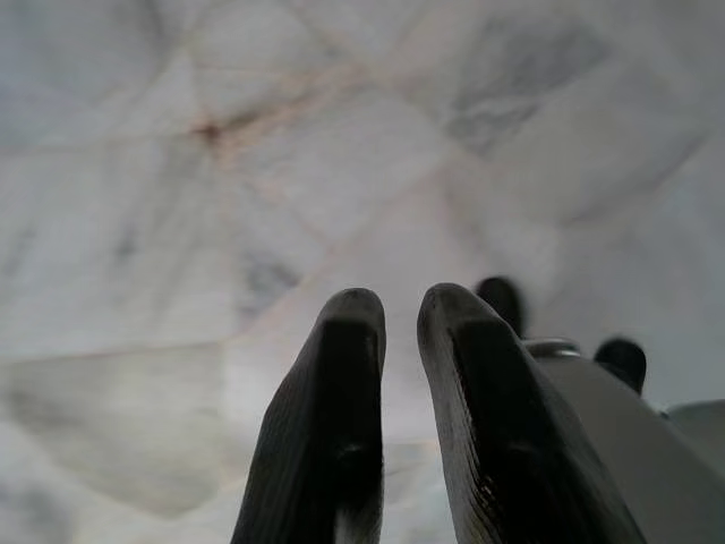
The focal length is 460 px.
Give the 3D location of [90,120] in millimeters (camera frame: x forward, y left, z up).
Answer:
(810, 489, 265)

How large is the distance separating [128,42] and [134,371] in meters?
0.574

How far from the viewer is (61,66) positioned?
2.694 feet

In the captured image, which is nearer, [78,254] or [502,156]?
[502,156]

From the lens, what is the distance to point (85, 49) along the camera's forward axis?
0.818 meters

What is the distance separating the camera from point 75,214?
0.800 meters

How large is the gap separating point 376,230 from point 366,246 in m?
0.027

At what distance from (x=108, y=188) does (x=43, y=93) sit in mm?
224

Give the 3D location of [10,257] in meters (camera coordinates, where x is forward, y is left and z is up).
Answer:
(0.810, 0.630, 0.022)

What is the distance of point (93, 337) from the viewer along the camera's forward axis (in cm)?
78.3

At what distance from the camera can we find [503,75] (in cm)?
67.2

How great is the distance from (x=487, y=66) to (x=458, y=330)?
0.694 meters

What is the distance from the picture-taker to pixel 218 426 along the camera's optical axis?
71.4 centimetres

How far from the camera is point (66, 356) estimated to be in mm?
793

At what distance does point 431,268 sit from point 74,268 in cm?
61.4

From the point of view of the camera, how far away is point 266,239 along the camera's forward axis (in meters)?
0.688

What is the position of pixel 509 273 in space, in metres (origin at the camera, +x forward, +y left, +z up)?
(0.660, -0.205, -0.005)

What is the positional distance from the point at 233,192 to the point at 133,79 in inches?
12.28

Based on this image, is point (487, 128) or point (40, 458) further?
point (40, 458)

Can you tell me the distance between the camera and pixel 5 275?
80.9 centimetres
